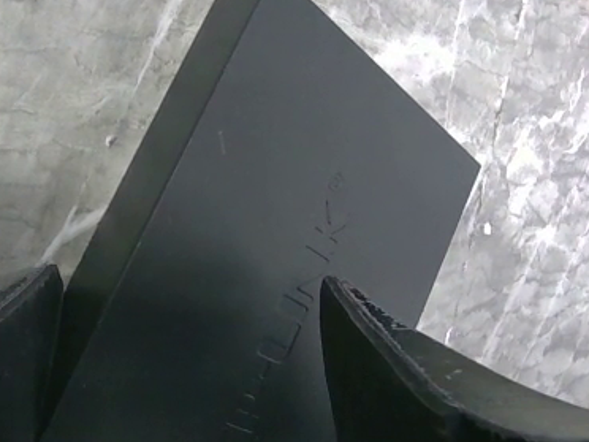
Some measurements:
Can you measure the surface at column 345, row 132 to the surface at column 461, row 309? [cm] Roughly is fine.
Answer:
12 cm.
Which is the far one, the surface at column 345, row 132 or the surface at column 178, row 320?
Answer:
The surface at column 345, row 132.
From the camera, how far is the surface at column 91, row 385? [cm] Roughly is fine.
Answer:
13 cm.
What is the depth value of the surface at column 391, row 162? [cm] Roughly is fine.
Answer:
18 cm.
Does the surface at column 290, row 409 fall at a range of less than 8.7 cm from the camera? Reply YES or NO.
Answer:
NO.
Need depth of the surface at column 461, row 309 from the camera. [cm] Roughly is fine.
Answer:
25 cm.
